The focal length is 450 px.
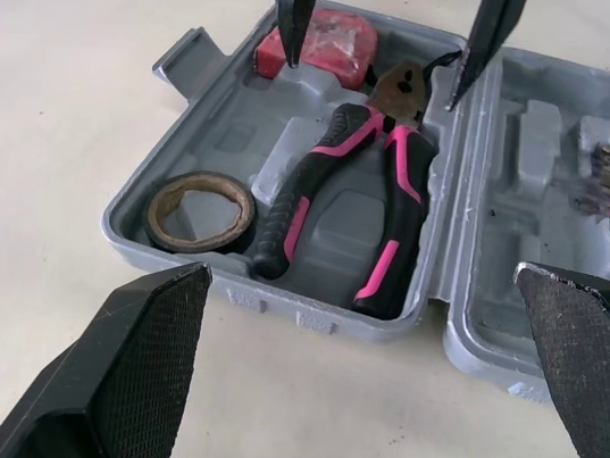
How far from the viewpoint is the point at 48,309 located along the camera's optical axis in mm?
158

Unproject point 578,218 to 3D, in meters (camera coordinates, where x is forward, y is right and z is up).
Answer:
(0.193, 0.122, 0.005)

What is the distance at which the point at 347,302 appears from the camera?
163 millimetres

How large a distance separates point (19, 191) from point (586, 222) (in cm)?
24.4

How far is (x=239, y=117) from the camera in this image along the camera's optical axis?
0.22m

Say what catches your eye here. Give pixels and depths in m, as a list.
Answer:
- tool case (301, 313): 0.150 m
- pliers (309, 175): 0.185 m

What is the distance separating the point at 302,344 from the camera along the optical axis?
15.5 centimetres

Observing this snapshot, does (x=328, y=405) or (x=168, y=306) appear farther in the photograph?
(x=328, y=405)

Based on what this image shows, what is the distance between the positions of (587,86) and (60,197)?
27.5 centimetres

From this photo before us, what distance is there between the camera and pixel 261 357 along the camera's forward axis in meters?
0.15

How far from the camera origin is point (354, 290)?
0.17 m

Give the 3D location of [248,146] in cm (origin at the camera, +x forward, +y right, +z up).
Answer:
(20.8, -2.6, 3.8)

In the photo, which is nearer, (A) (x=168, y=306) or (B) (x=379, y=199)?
(A) (x=168, y=306)

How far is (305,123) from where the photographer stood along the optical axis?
0.700 feet

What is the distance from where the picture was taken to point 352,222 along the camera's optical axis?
187mm

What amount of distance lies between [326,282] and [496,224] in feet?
0.26

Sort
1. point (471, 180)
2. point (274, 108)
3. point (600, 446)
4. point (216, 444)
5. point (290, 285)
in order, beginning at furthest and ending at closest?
point (274, 108) → point (471, 180) → point (290, 285) → point (216, 444) → point (600, 446)
